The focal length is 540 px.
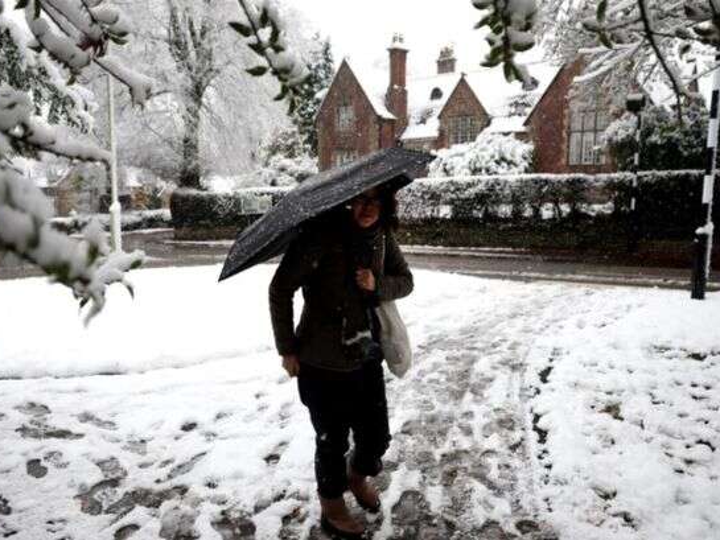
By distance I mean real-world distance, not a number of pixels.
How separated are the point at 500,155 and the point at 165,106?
15190mm

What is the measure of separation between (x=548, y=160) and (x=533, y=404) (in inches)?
1067

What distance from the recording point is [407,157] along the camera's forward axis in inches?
108

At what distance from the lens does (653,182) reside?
15.0 metres

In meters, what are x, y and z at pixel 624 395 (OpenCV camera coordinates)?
(2.18, 1.03, 4.44)

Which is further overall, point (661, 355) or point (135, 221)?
point (135, 221)

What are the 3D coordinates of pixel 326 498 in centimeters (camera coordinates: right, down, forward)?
(-17, 118, 282)

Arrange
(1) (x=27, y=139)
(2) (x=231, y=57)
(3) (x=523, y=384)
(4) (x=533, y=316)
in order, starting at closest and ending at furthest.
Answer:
1. (1) (x=27, y=139)
2. (3) (x=523, y=384)
3. (4) (x=533, y=316)
4. (2) (x=231, y=57)

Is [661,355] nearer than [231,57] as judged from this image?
Yes

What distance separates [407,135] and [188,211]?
16.2 meters

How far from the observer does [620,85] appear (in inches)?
342

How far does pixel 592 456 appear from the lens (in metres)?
3.48

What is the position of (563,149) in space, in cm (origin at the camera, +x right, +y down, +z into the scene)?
(1077, -637, 2862)

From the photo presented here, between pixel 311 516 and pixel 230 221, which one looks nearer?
pixel 311 516

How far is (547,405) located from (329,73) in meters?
39.9

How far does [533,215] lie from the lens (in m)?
17.3

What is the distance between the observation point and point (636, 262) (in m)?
13.4

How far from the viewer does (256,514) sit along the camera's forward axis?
9.90ft

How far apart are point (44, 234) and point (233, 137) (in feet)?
81.9

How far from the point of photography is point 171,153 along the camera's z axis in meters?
26.6

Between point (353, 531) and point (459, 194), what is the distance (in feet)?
56.0

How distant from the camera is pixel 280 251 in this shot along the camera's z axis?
270 cm

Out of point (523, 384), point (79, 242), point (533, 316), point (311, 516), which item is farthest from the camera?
point (533, 316)
